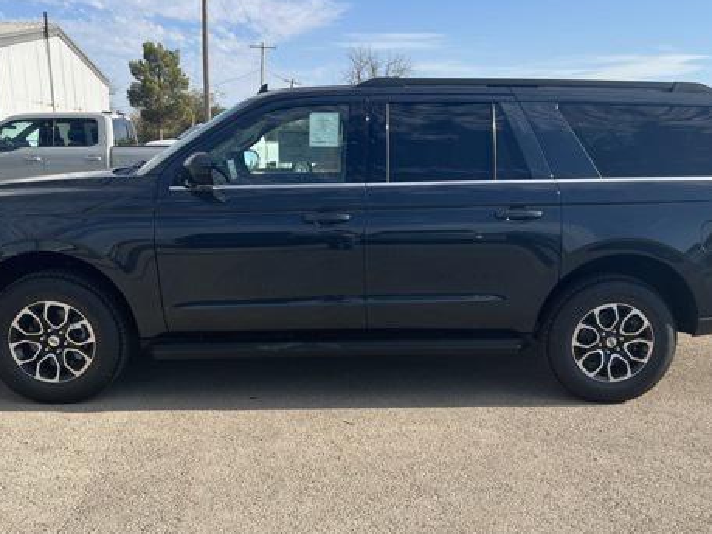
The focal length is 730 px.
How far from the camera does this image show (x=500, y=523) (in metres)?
3.11

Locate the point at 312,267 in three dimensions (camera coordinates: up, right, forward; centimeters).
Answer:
(-1, -26, 433)

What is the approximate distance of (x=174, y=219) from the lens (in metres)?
4.29

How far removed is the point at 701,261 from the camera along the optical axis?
4455 mm

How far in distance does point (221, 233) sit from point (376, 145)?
107cm

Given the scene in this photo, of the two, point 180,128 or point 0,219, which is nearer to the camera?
point 0,219

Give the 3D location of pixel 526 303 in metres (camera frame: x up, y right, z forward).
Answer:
(-0.22, 1.05, 4.47)

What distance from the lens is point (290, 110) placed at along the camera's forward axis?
444 cm

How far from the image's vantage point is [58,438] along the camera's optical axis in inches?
157

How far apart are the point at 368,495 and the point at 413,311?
1367 mm

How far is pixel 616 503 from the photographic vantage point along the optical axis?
3282 mm

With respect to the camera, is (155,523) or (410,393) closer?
(155,523)

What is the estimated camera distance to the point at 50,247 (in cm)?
429

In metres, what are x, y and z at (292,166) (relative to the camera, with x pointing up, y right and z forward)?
(0.60, -0.38, 4.42)

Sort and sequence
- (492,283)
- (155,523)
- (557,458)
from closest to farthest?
1. (155,523)
2. (557,458)
3. (492,283)

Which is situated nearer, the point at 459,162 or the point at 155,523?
the point at 155,523

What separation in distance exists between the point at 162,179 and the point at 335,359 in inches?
74.2

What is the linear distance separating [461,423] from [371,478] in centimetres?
89

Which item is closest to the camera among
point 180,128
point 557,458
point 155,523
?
point 155,523

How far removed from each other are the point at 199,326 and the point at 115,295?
1.79 ft

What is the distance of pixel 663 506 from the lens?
3.26 metres

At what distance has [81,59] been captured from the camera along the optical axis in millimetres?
31140

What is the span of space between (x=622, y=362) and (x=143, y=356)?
11.0 ft
